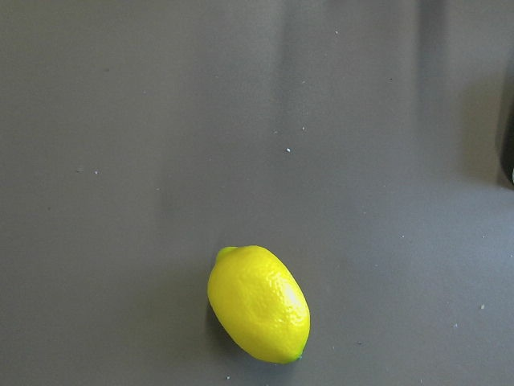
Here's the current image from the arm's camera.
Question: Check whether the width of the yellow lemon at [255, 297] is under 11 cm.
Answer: Yes

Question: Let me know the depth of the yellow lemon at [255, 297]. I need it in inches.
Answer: Approx. 9.7 in

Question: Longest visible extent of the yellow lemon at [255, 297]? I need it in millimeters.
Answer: Approx. 92 mm

